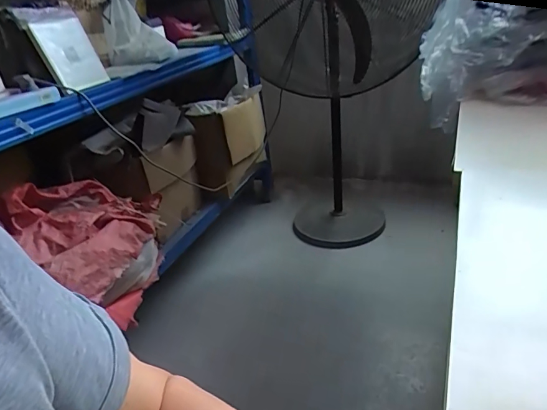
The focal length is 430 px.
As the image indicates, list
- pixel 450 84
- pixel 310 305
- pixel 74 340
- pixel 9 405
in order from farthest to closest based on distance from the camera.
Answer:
pixel 310 305
pixel 450 84
pixel 74 340
pixel 9 405

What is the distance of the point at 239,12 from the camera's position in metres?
1.47

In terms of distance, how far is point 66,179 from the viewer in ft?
4.08

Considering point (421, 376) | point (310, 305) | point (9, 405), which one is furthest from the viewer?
point (310, 305)

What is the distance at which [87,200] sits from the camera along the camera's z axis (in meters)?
1.18

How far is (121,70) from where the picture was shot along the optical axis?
4.116ft

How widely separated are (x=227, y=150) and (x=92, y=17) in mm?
580

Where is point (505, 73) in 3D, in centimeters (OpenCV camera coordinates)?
(52.8, -29.8, 96.9)

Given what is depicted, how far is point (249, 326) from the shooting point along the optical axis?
2.01m

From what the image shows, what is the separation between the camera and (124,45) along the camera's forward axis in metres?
1.29

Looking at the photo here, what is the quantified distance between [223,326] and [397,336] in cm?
83.8

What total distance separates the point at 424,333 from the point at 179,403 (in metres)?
1.48

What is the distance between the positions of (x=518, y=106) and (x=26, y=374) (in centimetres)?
103.3

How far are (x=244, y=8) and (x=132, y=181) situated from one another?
686 mm

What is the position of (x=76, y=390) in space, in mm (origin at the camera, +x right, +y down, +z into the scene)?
(-108, 102, 233)

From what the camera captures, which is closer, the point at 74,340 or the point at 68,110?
the point at 74,340

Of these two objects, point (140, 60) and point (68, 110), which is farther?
point (140, 60)

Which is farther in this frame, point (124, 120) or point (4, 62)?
point (124, 120)

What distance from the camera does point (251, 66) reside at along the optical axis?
1.71 m

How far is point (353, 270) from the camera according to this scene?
182.0 centimetres

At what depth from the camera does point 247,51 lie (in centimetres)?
181.7

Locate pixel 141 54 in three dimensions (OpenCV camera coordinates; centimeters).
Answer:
(-39.8, -45.4, 129.6)

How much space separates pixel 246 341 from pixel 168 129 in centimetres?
114.7
